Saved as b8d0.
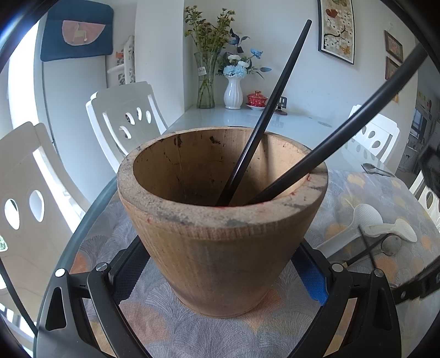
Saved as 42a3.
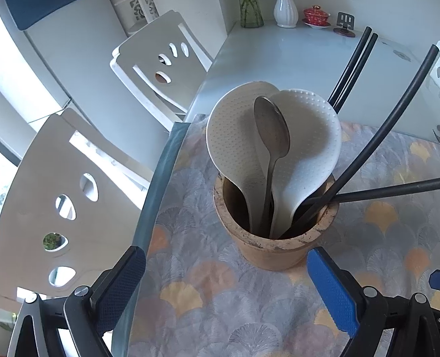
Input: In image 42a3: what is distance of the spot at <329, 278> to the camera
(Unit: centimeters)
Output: 7.8 centimetres
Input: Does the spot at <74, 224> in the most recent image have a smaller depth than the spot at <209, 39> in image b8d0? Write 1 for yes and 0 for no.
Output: 1
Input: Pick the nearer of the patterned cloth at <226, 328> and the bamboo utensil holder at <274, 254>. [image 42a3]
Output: the bamboo utensil holder
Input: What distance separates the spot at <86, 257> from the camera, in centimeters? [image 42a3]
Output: 29.6 centimetres
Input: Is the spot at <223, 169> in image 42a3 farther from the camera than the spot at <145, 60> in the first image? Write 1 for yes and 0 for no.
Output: 0
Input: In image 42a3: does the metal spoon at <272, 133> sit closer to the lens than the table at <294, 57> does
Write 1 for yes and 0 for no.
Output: 1
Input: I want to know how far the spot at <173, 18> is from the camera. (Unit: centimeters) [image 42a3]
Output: 48.1 centimetres
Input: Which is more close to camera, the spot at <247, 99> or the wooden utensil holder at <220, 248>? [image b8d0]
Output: the wooden utensil holder at <220, 248>
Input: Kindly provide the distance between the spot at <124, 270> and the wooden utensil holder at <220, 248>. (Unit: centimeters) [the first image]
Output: 6.2 centimetres
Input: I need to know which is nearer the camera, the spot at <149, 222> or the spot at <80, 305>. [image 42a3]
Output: the spot at <80, 305>
